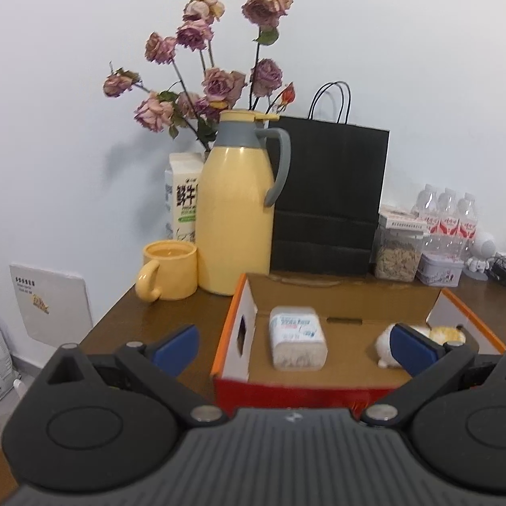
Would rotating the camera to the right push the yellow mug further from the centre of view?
Yes.
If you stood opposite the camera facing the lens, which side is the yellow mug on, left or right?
Right.
